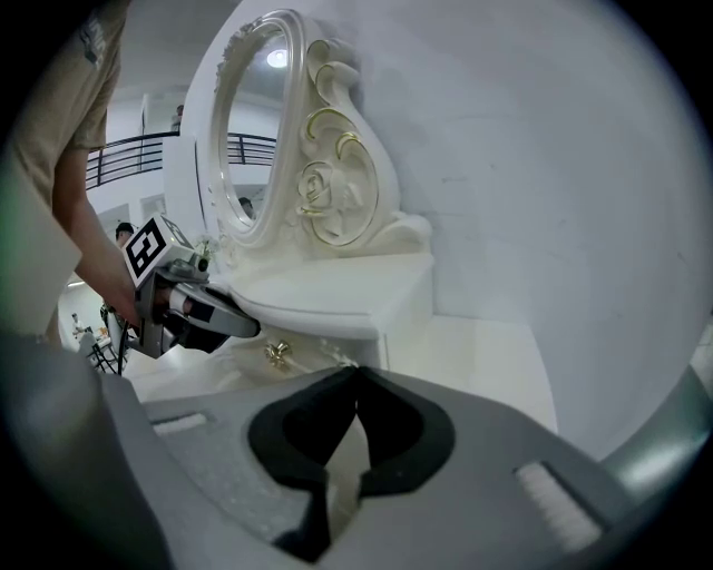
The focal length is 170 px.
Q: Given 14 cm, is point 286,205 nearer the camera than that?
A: Nope
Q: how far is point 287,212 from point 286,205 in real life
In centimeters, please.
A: 1.2
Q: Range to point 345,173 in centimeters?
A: 18.0
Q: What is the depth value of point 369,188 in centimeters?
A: 16.9
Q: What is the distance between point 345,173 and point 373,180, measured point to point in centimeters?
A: 4.3
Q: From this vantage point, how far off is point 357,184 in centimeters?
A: 17.7
